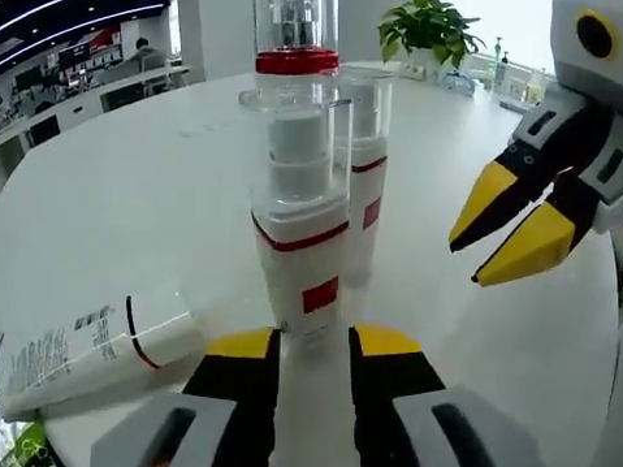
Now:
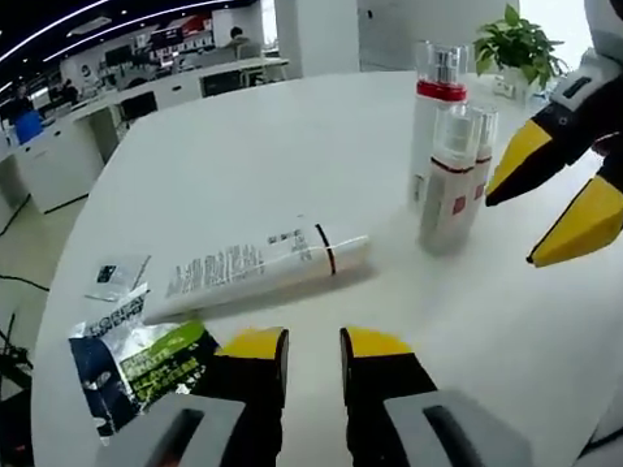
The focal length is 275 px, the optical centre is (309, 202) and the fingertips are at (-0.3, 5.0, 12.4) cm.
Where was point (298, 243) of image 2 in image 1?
[100, 332]
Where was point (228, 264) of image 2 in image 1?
[42, 359]
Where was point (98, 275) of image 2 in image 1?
out of view
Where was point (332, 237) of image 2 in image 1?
[140, 319]
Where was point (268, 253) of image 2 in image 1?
[74, 344]
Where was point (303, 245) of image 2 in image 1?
[105, 334]
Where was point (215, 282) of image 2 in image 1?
[33, 383]
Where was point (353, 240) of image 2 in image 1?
[169, 321]
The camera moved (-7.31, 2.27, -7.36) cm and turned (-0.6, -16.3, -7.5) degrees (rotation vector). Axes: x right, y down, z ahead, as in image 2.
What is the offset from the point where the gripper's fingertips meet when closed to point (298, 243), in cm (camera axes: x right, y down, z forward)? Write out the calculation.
Match in image 1: (100, 332)
Lens distortion: too large to triangulate
Estimated depth ≈ 19.8 cm
Right of the camera = (x − centre x) × depth / focal length = (298 − 309) × 19.8 / 275 = -0.8 cm
Down from the camera = (y − centre y) × depth / focal length = (243 − 202) × 19.8 / 275 = 3.0 cm
Offset = (right, down, depth) − fingertips = (-0.8, 3.0, 19.8) − (-0.3, 5.0, 12.4) = (-0.5, -2.0, 7.4) cm
Between the fingers? no
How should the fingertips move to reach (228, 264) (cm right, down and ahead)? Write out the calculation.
Match in image 1: (42, 359)
Lens distortion: too large to triangulate
Estimated depth ≈ 19.3 cm
Right of the camera ≈ -5.9 cm
Down from the camera ≈ 4.5 cm
Offset = (right, down, depth) − fingertips = (-5.9, 4.5, 19.3) − (-0.3, 5.0, 12.4) = (-5.6, -0.5, 6.9) cm
Between the fingers? no
